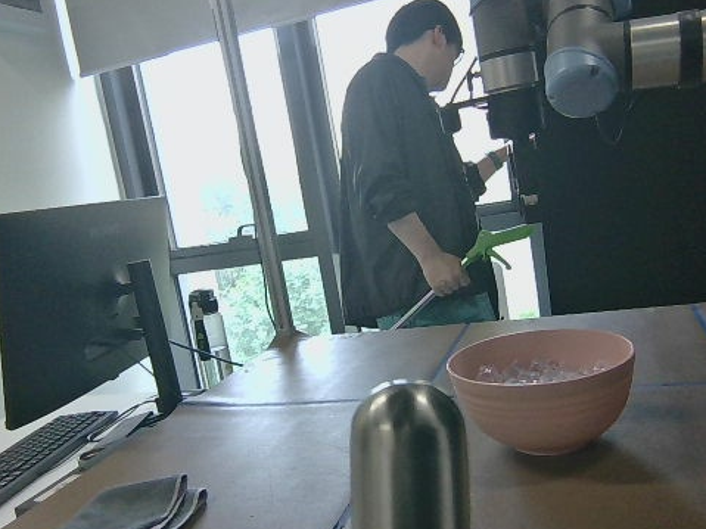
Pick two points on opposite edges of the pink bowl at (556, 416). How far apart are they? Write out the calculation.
True size ≈ 17.0 cm
Edge pixels: (456, 391), (628, 391)
Size in pixels = 628 - 456 = 172 px
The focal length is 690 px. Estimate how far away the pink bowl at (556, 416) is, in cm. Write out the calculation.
Distance = focal length * true size / size in pixels = 690 * 17.0 / 172 = 68.2 cm
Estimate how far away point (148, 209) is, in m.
1.41
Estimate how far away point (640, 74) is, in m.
0.73
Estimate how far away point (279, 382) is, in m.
1.15
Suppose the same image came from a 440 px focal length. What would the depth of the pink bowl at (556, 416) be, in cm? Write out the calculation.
Distance = focal length * true size / size in pixels = 440 * 17.0 / 172 = 43.5 cm
